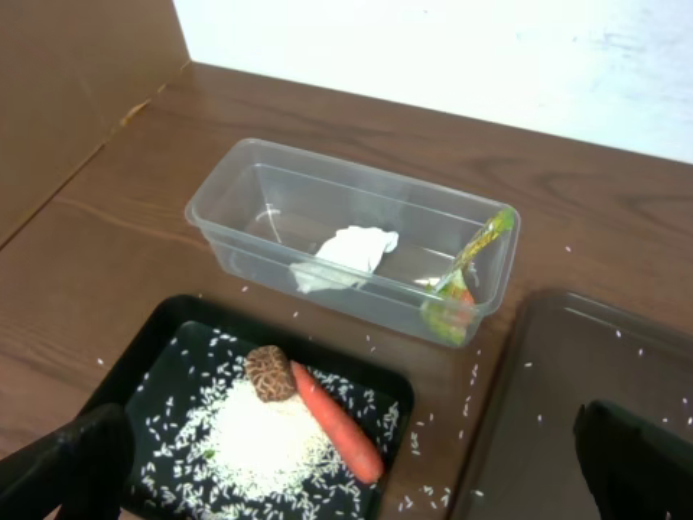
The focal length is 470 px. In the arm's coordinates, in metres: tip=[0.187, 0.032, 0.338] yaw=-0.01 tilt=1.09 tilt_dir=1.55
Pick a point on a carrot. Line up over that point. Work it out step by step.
Carrot: pixel (355, 448)
Spot straight below the gripper: below the picture
Gap right in the picture ~ 0.005 m
Gap up in the picture ~ 0.078 m
Picture right, in the arm's axes = (cos(yaw), sin(yaw)) = (cos(-0.01), sin(-0.01)) = (1.000, -0.010)
Picture up, in the arm's axes = (-sin(yaw), cos(yaw)) = (0.010, 1.000)
Move = gap right * picture right + gap up * picture up = 0.005 * (1.000, -0.010) + 0.078 * (0.010, 1.000) = (0.006, 0.078) m
Goal = tip + move = (0.187, 0.032) + (0.006, 0.078) = (0.193, 0.110) m
Length of the move = sqrt(0.006**2 + 0.078**2) = 0.078 m
Lined up already (within 0.02 m)? 0.078 >= 0.02, so no
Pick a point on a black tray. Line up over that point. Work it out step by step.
Black tray: pixel (185, 318)
Spot straight below the gripper: below the picture
Gap right in the picture ~ -0.174 m
Gap up in the picture ~ 0.212 m
Picture right, in the arm's axes = (cos(yaw), sin(yaw)) = (cos(-0.01), sin(-0.01)) = (1.000, -0.010)
Picture up, in the arm's axes = (-sin(yaw), cos(yaw)) = (0.010, 1.000)
Move = gap right * picture right + gap up * picture up = -0.174 * (1.000, -0.010) + 0.212 * (0.010, 1.000) = (-0.172, 0.214) m
Goal = tip + move = (0.187, 0.032) + (-0.172, 0.214) = (0.015, 0.246) m
Length of the move = sqrt((-0.172)**2 + 0.214**2) = 0.275 m
Lined up already (within 0.02 m)? 0.275 >= 0.02, so no
